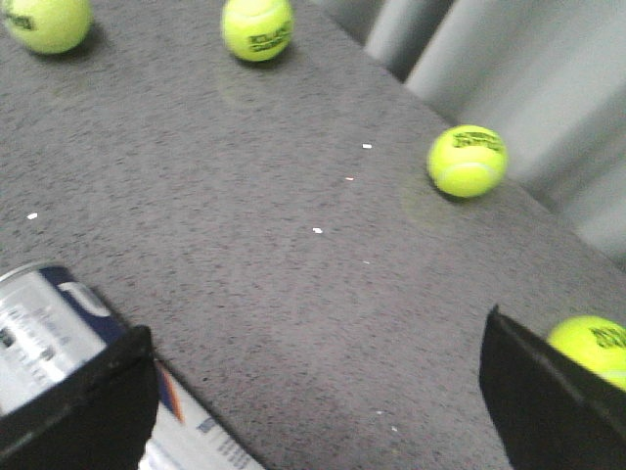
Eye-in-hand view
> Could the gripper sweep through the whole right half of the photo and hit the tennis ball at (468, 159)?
yes
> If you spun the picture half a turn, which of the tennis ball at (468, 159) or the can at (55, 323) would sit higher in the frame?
the can
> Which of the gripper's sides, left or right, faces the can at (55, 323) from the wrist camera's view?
left
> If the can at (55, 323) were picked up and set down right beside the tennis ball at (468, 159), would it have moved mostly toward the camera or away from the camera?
away from the camera
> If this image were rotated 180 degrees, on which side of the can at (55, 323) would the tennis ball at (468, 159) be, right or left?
left
